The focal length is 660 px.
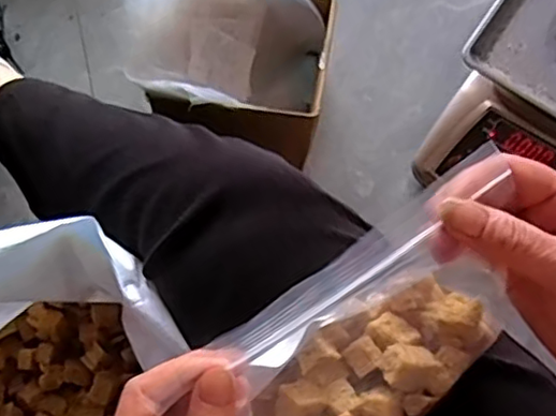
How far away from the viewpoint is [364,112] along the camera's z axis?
798mm

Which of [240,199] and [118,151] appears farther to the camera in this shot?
[118,151]

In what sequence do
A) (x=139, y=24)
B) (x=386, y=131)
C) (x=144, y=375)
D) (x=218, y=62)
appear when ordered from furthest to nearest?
1. (x=386, y=131)
2. (x=218, y=62)
3. (x=139, y=24)
4. (x=144, y=375)

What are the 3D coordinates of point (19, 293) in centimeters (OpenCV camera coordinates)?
(-19.1, 6.3, 48.2)

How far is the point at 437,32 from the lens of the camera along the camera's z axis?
33.22 inches

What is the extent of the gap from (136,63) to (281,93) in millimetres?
207

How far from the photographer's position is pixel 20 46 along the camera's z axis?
801 millimetres

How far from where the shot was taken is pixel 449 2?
86.3 cm

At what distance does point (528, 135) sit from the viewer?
28.20 inches

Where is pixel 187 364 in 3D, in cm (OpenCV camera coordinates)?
(-4.2, 7.2, 30.1)

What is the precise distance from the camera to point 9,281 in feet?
1.539

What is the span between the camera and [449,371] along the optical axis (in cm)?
36.6

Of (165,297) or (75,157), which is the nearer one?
(165,297)

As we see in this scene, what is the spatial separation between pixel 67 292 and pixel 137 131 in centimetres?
14.1

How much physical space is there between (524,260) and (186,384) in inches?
6.32

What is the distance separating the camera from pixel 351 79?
809mm

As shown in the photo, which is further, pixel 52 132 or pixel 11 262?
pixel 52 132

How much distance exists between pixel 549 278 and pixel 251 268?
193 mm

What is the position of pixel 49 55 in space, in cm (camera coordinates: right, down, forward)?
(-27.7, -18.5, 80.2)

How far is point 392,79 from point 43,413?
1.767 feet

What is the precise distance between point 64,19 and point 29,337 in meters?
0.416

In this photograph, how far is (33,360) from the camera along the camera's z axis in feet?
1.906

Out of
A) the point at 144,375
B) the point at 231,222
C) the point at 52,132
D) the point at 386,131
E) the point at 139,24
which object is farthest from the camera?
the point at 386,131
